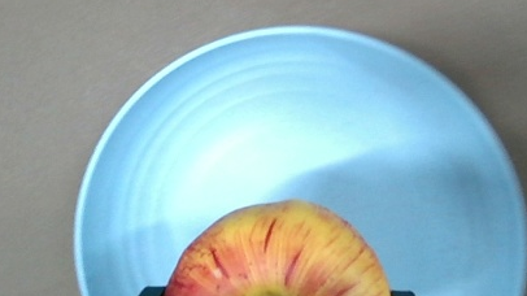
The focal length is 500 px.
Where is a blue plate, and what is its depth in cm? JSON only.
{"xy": [327, 117], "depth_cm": 23.3}
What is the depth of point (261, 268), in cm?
13.5
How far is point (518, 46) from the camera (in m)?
0.231
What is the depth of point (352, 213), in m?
0.240
